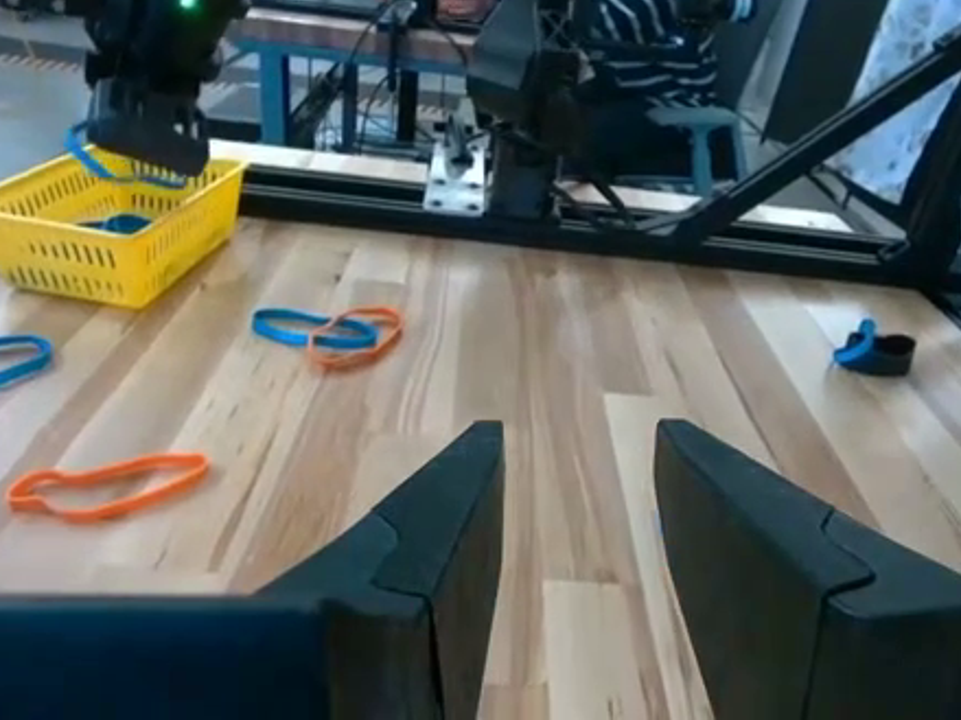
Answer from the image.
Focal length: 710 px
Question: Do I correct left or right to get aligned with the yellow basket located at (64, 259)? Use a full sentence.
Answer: Measured against the claw, the yellow basket located at (64, 259) lies left.

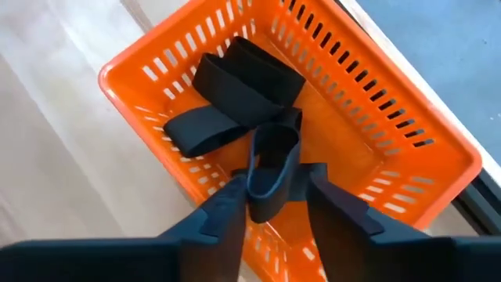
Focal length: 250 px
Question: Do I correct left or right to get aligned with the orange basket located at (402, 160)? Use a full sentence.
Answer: Measured against the claw, the orange basket located at (402, 160) lies right.

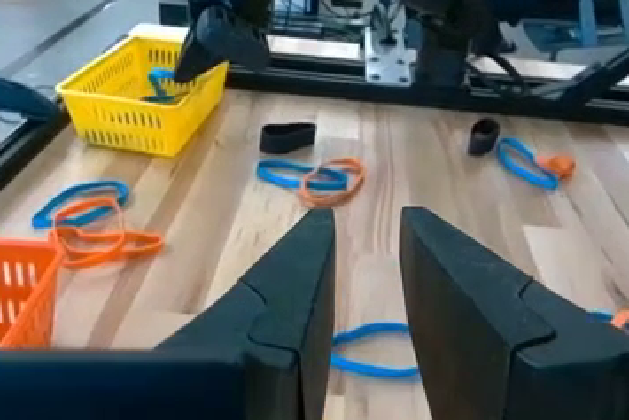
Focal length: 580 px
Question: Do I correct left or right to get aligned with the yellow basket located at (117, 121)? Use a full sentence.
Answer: Measured against the claw, the yellow basket located at (117, 121) lies left.

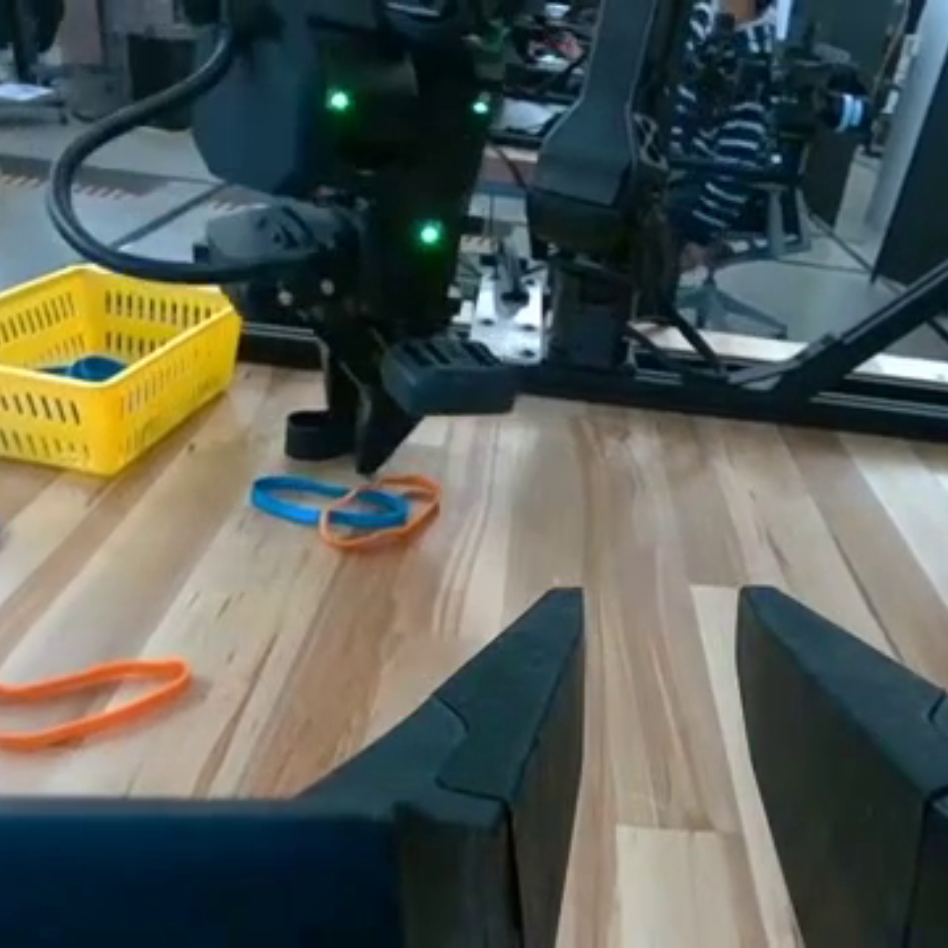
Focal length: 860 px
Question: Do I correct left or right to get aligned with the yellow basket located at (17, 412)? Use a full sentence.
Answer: Measured against the claw, the yellow basket located at (17, 412) lies left.

